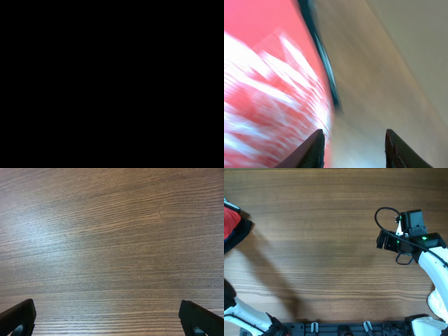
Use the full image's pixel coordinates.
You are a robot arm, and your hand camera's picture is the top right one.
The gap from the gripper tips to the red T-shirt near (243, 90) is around 19.0 cm.
